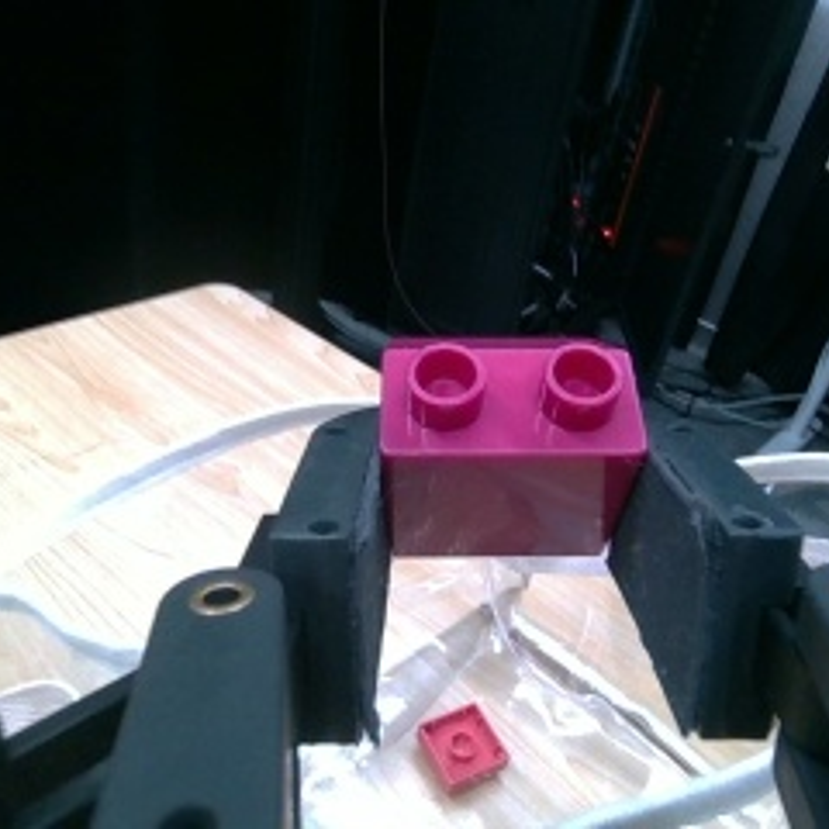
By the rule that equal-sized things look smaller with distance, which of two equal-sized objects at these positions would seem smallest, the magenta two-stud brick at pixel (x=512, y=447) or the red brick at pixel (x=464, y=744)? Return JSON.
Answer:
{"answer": "the red brick"}
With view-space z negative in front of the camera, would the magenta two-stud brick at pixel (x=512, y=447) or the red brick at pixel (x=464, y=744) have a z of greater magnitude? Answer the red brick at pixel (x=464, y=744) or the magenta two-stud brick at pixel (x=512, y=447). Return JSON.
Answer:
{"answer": "the red brick"}
